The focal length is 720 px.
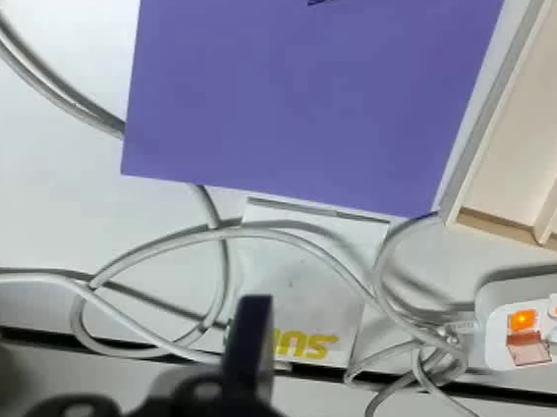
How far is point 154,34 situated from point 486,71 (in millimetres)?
253

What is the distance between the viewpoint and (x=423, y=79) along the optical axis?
1.835 feet

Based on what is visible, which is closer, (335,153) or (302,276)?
(335,153)

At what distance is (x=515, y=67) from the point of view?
53.8 centimetres

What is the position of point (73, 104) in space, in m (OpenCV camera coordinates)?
(-0.152, -0.077, 0.555)

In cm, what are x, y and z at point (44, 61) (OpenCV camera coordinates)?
(-16.9, -10.7, 54.6)

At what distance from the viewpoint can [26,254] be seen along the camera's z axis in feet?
2.032

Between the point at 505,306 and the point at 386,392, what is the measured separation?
0.499 feet

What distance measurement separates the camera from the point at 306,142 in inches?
22.80

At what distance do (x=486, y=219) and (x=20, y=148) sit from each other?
38.4 centimetres

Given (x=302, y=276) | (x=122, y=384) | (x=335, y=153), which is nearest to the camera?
(x=335, y=153)

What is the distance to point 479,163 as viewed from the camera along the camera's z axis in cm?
57.6

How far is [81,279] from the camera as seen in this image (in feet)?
2.073

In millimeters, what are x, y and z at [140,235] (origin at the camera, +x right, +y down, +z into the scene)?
(-114, 24, 616)

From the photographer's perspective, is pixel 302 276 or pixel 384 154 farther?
pixel 302 276

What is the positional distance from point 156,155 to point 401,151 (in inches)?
7.71

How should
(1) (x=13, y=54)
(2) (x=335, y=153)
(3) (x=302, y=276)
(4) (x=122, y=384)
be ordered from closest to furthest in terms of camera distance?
(1) (x=13, y=54)
(2) (x=335, y=153)
(3) (x=302, y=276)
(4) (x=122, y=384)

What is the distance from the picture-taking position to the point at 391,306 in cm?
63.9

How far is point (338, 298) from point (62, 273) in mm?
240

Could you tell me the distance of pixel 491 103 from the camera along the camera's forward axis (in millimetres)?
560

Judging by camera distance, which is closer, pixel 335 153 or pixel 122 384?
pixel 335 153

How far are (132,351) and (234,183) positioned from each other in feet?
0.641

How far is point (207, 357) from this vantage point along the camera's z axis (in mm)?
669
